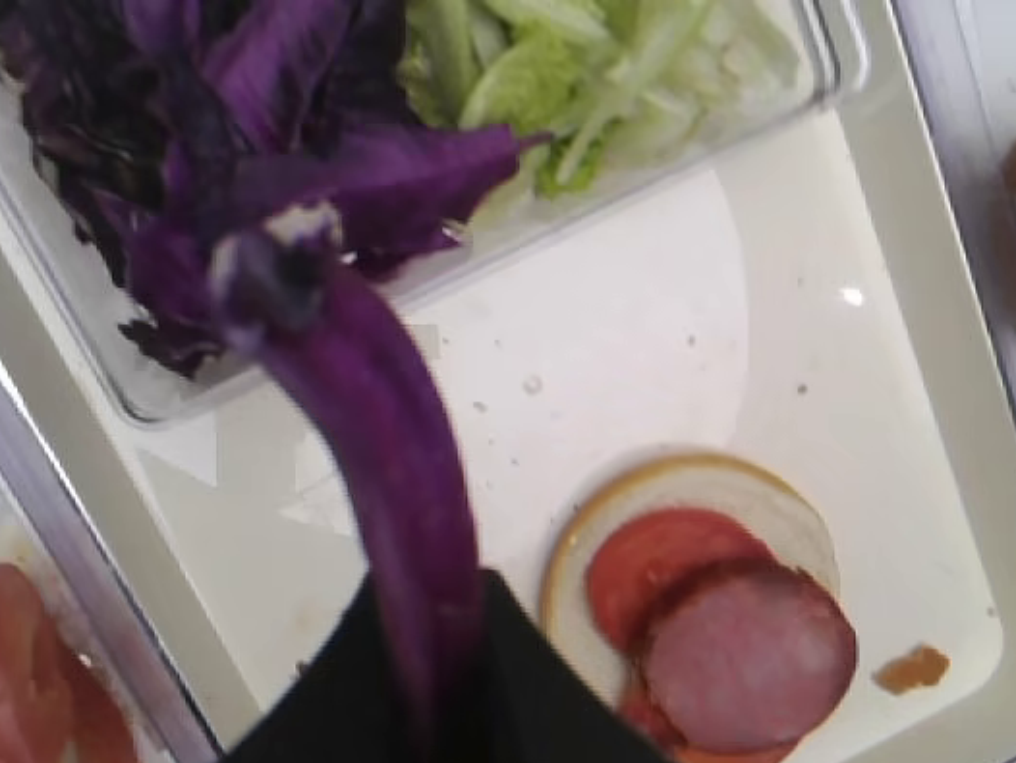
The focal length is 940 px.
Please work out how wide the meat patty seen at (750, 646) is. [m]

0.058 m wide.

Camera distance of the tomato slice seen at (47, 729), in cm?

The depth is 23.2 cm.

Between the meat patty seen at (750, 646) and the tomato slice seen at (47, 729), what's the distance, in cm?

The distance is about 18.7 cm.

